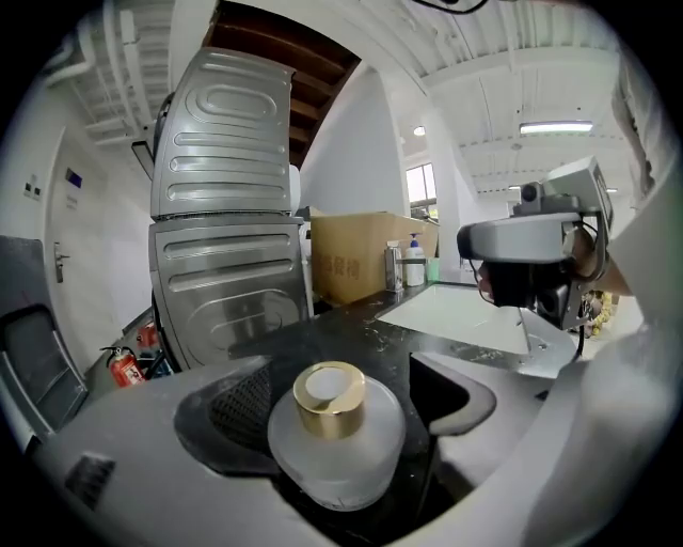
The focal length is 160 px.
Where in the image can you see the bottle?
(336, 444)

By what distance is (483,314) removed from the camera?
11.02 inches

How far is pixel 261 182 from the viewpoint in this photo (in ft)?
1.599

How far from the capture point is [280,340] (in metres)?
0.269

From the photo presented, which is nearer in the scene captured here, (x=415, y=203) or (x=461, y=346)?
(x=461, y=346)

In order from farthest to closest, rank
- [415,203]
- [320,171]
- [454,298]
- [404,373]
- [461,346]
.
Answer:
[415,203]
[320,171]
[454,298]
[461,346]
[404,373]

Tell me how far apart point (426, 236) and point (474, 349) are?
670 mm

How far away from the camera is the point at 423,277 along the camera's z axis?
60.5cm

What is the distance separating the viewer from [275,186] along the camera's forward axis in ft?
1.714

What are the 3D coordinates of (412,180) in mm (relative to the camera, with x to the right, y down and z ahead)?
(2080, -2788, 4184)

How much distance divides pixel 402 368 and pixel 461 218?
187.8 cm

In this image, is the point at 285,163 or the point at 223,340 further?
the point at 285,163

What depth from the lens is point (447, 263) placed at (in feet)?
5.231

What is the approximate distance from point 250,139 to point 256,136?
1.20 inches

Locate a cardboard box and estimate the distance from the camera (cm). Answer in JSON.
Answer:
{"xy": [363, 250], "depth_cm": 63.6}

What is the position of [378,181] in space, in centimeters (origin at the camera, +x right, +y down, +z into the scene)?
(28.1, -73.1, 115.4)

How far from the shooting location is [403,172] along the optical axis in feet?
3.408

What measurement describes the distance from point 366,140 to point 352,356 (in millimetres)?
1576

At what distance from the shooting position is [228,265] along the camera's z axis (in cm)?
44.6
